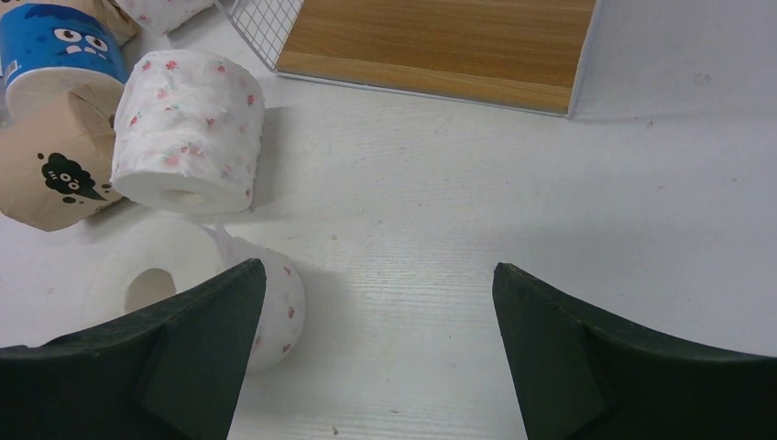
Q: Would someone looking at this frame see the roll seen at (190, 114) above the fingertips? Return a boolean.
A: True
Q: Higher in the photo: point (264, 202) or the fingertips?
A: Point (264, 202)
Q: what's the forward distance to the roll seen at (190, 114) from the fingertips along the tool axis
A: 18.5 cm
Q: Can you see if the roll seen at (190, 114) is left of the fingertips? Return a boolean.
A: True
